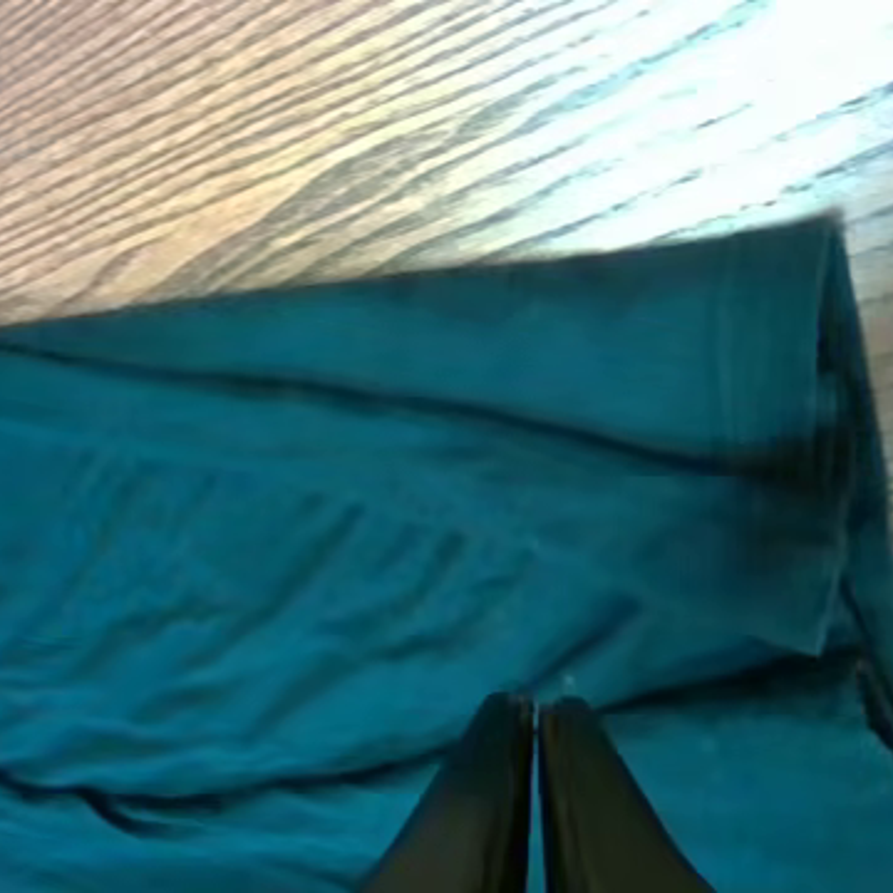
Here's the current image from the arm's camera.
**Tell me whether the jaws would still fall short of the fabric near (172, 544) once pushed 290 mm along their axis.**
no

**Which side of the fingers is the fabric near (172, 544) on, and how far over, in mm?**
Maybe 123 mm left.

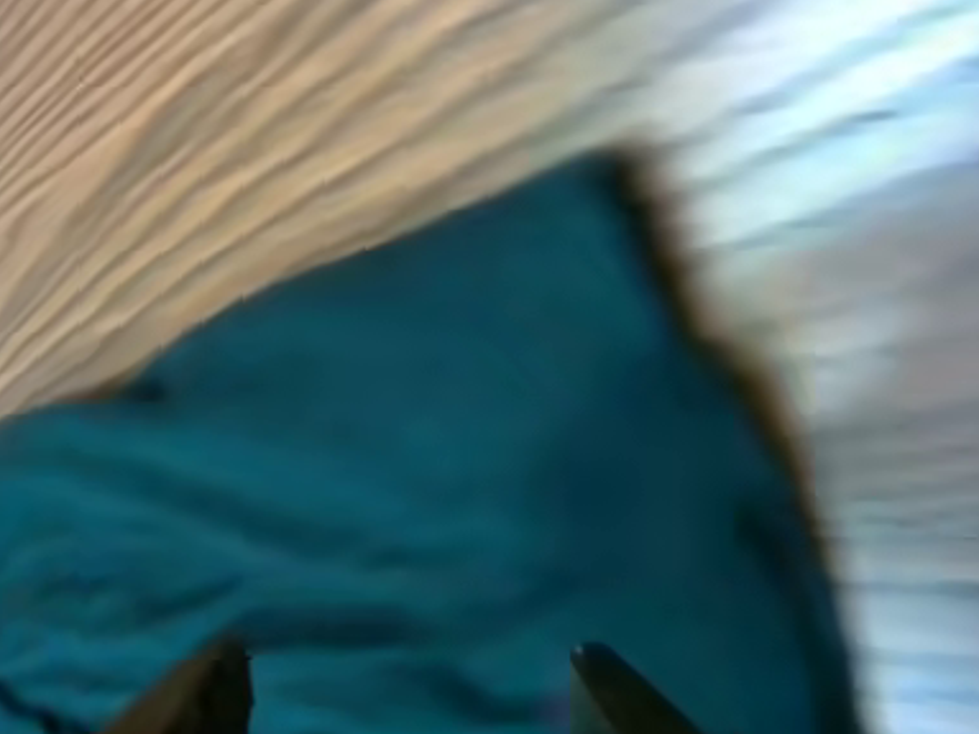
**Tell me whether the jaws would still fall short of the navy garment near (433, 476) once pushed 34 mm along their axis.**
yes

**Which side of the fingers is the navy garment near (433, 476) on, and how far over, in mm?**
Maybe 7 mm right.

